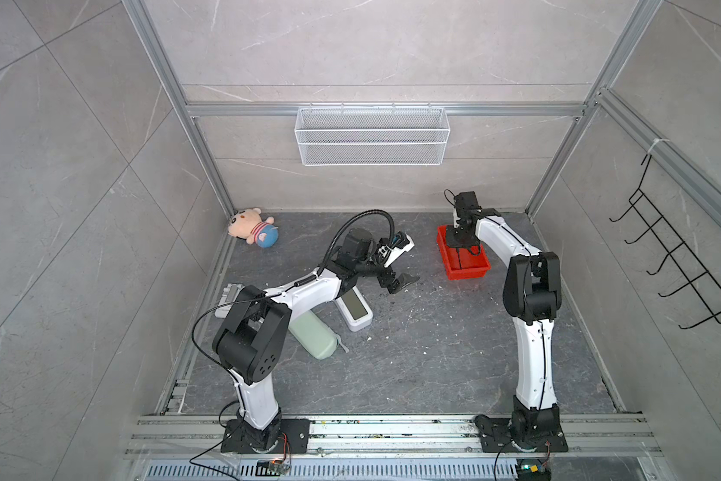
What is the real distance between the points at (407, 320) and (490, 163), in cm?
62.3
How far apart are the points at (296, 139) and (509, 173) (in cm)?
76.8
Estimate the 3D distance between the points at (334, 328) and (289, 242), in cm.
38.2
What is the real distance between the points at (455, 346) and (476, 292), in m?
0.202
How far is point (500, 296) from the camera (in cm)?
100.2
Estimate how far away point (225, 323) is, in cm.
50.5
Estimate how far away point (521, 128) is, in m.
1.007
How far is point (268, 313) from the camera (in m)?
0.489
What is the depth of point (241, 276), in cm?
104.4
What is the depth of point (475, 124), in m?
1.001
